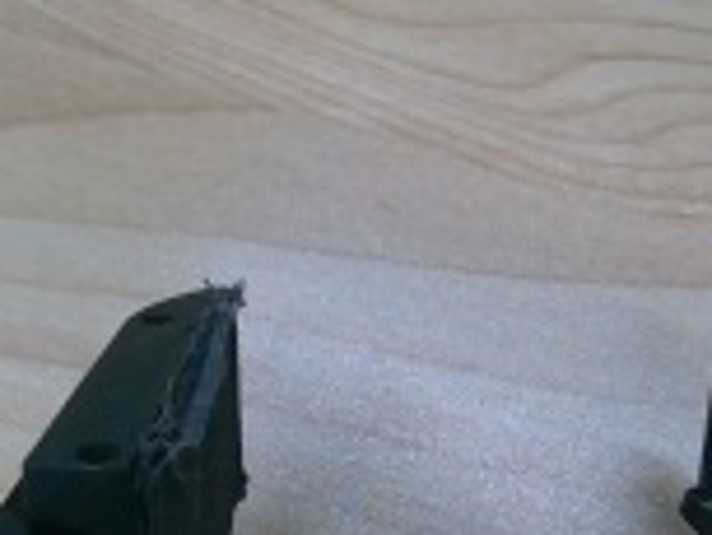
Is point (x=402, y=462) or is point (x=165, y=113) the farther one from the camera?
point (x=165, y=113)
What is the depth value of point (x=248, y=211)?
0.137 metres
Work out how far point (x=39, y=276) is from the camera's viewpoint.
0.133 metres
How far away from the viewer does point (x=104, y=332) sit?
0.128 metres
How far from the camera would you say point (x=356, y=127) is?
0.143 metres
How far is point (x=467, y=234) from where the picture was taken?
0.132 metres
